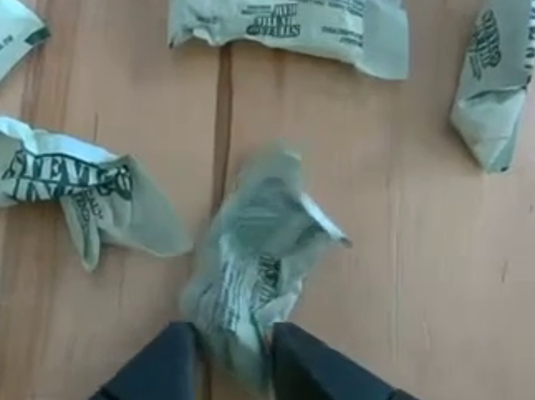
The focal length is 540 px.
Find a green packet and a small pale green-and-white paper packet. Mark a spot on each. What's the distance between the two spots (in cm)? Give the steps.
Green packet: pixel (307, 9), depth ~ 12.1 cm
Small pale green-and-white paper packet: pixel (24, 164), depth ~ 10.6 cm
Gap across the image ~ 7.0 cm
Depth gap = 12.1 - 10.6 = 1.5 cm
Distance = sqrt(gap across the image**2 + depth gap**2) = sqrt(7.0**2 + 1.5**2) = 7.2 cm
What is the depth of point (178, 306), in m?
0.112
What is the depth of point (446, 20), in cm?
13.2
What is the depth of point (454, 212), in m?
0.121
